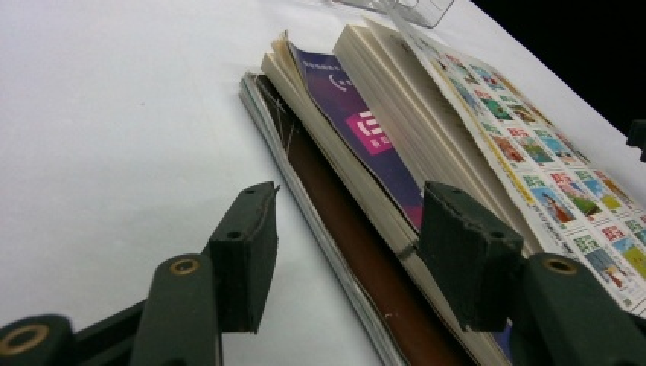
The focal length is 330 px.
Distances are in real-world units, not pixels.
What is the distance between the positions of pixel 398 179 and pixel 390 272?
0.144 feet

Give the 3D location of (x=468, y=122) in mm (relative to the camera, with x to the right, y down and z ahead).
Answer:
(75, -31, 169)

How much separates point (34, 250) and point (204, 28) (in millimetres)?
168

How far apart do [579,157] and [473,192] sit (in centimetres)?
13.9

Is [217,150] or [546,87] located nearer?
[217,150]

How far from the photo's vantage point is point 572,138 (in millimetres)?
372

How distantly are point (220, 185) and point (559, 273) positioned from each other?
12.4 centimetres

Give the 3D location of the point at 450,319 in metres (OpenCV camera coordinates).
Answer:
(0.051, 0.055, 0.132)

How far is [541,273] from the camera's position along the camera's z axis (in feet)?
0.204

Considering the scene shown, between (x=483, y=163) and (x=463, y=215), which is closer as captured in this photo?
(x=463, y=215)

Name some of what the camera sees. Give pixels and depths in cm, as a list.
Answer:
- purple-covered book [358, 121]: 17.7 cm

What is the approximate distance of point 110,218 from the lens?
0.389 feet

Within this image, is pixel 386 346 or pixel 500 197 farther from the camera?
pixel 500 197

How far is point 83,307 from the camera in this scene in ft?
0.327

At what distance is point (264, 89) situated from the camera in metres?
0.179

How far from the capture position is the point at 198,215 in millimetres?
133

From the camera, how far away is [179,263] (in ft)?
0.220

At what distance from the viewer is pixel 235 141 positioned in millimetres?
166
